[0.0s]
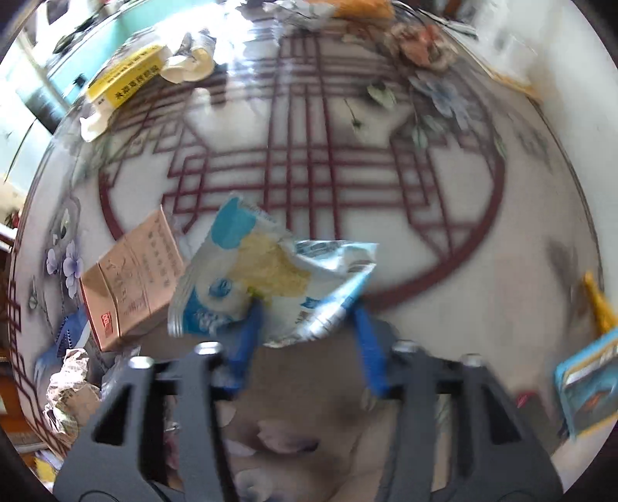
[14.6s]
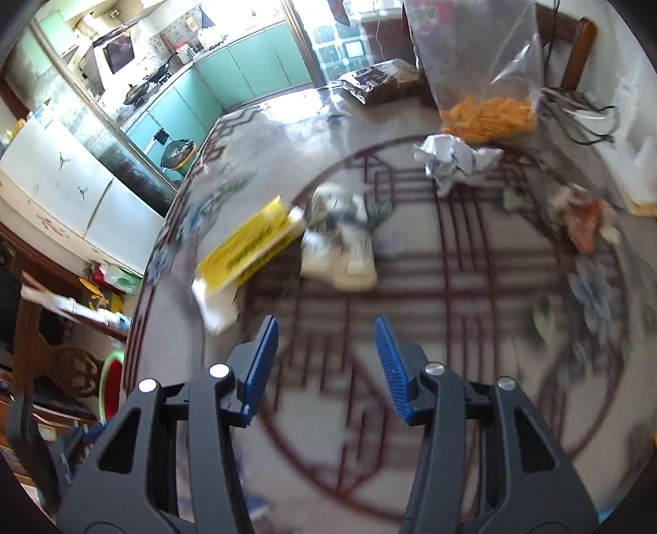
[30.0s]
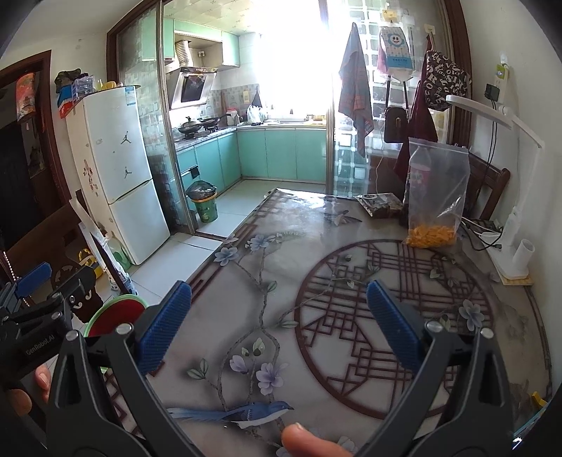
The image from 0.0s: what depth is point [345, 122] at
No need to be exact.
0.17 meters.
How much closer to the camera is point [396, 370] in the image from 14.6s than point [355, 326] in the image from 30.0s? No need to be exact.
0.24 meters.
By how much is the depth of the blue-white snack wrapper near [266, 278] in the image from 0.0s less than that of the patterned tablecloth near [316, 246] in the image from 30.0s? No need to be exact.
0.41 meters.
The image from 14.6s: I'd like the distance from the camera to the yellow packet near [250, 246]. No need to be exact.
0.23 meters.
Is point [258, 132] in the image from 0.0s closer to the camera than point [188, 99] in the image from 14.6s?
Yep.
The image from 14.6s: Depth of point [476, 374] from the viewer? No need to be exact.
0.16 meters.
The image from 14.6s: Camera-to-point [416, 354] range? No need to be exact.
0.09 meters.
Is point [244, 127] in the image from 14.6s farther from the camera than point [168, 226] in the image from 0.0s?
Yep.
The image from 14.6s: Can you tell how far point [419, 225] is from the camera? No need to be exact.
0.24 meters.
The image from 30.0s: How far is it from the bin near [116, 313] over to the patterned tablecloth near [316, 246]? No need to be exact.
0.61 meters.
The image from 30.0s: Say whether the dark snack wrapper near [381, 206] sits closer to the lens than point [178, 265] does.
Yep.
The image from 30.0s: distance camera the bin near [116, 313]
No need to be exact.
0.46 meters.
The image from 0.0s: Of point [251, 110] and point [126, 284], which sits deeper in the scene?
Point [251, 110].
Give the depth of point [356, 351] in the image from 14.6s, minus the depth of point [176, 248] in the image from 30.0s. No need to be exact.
-1.56 meters.
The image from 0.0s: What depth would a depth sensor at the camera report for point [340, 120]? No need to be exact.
0.17 meters.
